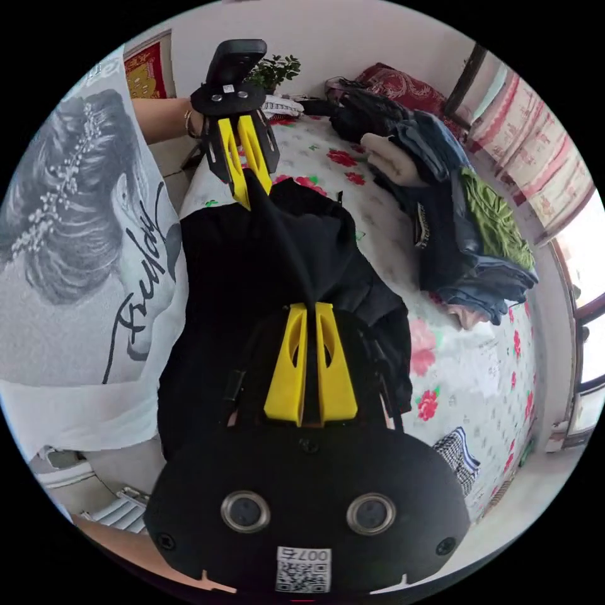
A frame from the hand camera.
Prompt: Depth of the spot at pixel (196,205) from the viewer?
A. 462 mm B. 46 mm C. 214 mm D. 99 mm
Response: A. 462 mm

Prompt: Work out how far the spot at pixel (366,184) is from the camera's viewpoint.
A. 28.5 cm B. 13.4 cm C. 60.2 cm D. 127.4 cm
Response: C. 60.2 cm

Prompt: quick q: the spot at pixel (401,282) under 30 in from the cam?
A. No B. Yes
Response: B. Yes

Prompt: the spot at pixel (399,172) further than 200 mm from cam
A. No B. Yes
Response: B. Yes

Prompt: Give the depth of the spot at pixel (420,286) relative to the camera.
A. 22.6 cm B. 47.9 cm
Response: B. 47.9 cm

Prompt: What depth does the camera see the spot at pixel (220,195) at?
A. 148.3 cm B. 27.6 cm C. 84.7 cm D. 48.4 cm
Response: D. 48.4 cm

